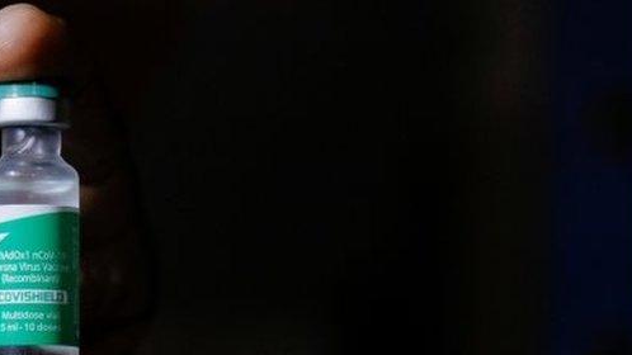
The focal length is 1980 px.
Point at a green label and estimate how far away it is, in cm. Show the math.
Position in the image: (31, 275)
Edges: (31, 206), (31, 345)
Size in the image = 345 - 206 = 139 px
Real size ≈ 2.3 cm
Distance from the camera = focal length × real size / size in the image = 1980 × 2.3 / 139 = 32.8 cm
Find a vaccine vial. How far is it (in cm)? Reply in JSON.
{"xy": [29, 251], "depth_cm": 33.0}
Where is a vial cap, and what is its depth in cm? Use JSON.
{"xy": [26, 104], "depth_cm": 33.3}
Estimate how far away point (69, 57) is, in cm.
33.9
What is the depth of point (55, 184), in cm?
34.6
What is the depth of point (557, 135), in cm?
47.0
